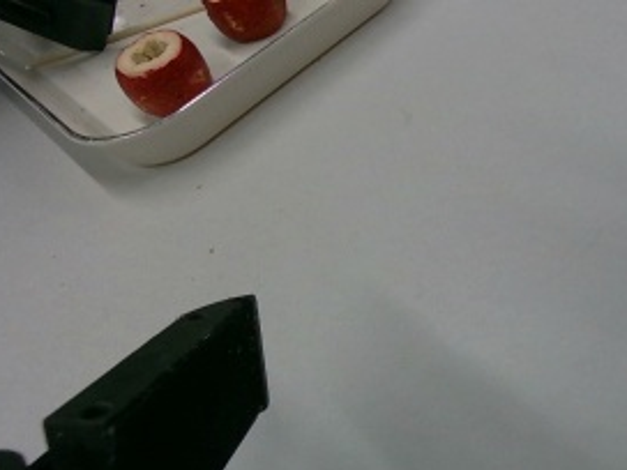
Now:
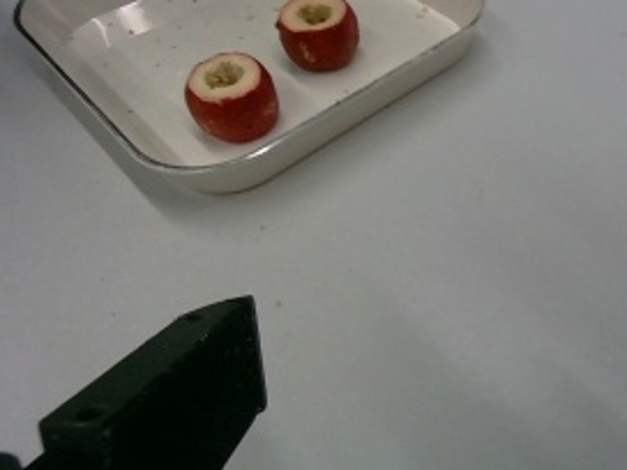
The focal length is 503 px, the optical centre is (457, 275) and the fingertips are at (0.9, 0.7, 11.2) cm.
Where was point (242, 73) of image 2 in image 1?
[165, 46]
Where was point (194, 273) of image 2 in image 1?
[137, 239]
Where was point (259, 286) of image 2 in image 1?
[206, 248]
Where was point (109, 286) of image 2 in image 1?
[60, 263]
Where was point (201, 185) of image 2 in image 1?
[136, 155]
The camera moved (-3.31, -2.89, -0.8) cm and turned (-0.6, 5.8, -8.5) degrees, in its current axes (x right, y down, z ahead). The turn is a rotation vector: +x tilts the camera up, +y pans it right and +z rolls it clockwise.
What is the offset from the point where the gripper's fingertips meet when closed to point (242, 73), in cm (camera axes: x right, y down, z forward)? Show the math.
Same point in image 1: (165, 46)
Lens distortion: small
With the camera's turn undone = (165, 46) rotated by (0.6, -5.8, 8.5) degrees = (132, -23)
Disparity in x = 132 - 242 = -110 px
Pixels from centre = 132 - 457 = -325 px
Depth = (focal length · move right - pixels from centre · move ahead) / disparity = (503 · (-3.31) - (-325) · (-0.8)) / (-110) = (-1664.93 - 260) / (-110) = -1924.93 / (-110) = 17.5 cm
Right of the camera = (x - centre x) · depth / focal length = (242 - 457) · 17.5 / 503 = -7.5 cm
Down from the camera = (y - centre y) · depth / focal length = (73 - 275) · 17.5 / 503 = -7.0 cm
Offset = (right, down, depth) - fingertips = (-7.5, -7.0, 17.5) - (0.9, 0.7, 11.2) = (-8.4, -7.7, 6.3) cm
Between the fingers? no
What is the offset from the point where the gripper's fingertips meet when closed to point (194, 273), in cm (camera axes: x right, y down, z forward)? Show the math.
Same point in image 1: (137, 239)
Lens distortion: small
With the camera's turn undone = (137, 239) rotated by (0.6, -5.8, 8.5) degrees = (70, 176)
Disparity in x = 70 - 194 = -124 px
Pixels from centre = 70 - 457 = -387 px
Depth = (focal length · move right - pixels from centre · move ahead) / disparity = (503 · (-3.31) - (-387) · (-0.8)) / (-124) = (-1664.93 - 309.6) / (-124) = -1974.53 / (-124) = 15.9 cm
Right of the camera = (x - centre x) · depth / focal length = (194 - 457) · 15.9 / 503 = -8.3 cm
Down from the camera = (y - centre y) · depth / focal length = (273 - 275) · 15.9 / 503 = -0.1 cm
Offset = (right, down, depth) - fingertips = (-8.3, -0.1, 15.9) - (0.9, 0.7, 11.2) = (-9.2, -0.8, 4.7) cm
Between the fingers? no
